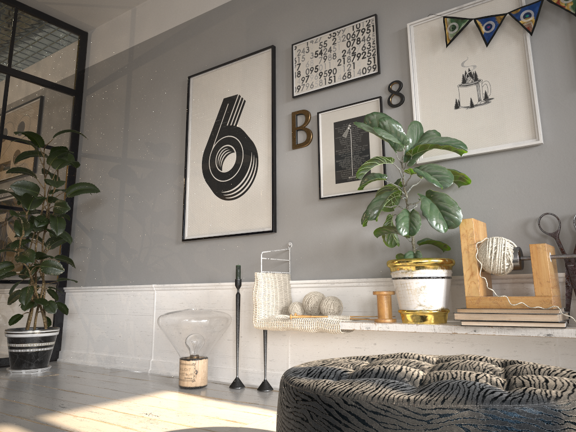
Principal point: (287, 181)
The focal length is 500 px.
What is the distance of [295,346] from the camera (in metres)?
2.81

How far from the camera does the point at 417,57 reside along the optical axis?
8.69 ft

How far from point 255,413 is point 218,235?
4.23 ft

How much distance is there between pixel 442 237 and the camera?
7.96ft

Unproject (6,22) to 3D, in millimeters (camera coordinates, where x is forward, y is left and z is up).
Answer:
(4176, 2362, 1336)

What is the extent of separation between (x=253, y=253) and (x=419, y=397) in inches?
89.0

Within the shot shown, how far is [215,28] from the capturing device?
370cm

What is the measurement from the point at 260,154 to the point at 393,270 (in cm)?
129

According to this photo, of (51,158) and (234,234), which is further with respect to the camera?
(51,158)

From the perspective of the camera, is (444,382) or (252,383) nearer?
(444,382)

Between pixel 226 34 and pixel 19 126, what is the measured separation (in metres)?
1.96

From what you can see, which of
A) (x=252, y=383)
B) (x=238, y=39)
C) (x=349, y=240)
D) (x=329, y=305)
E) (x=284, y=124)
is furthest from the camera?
(x=238, y=39)

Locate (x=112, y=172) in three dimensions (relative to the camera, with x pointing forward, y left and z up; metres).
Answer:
(4.16, 1.47, 0.08)

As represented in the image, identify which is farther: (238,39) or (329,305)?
(238,39)

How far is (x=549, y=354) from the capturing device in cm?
207

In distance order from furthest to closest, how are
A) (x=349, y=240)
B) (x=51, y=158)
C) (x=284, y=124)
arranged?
(x=51, y=158) → (x=284, y=124) → (x=349, y=240)

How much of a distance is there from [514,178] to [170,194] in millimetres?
2361

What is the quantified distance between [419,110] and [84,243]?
3054 millimetres

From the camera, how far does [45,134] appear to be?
4.32 metres

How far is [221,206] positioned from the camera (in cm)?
331

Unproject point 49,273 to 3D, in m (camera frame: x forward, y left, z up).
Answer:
(3.52, 1.68, -0.65)

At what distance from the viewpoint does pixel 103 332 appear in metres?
3.85

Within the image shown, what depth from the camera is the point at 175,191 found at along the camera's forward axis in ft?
12.0
